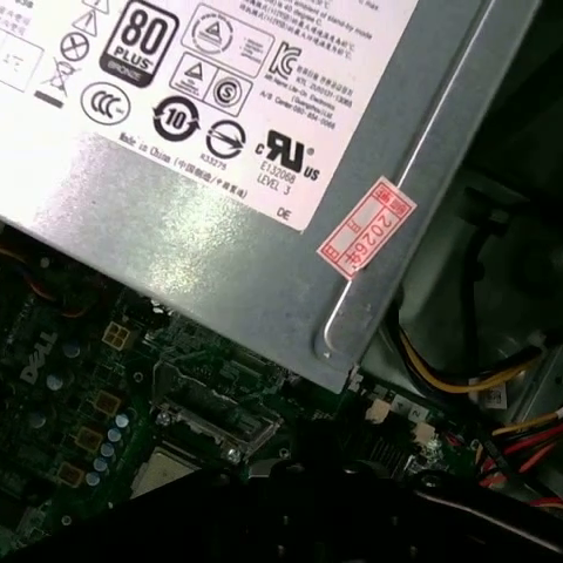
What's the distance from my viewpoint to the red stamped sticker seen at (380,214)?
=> 6.9 centimetres.
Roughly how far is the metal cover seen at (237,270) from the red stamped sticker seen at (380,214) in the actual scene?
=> 2.3 centimetres.
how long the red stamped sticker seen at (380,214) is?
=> 1.5 centimetres.
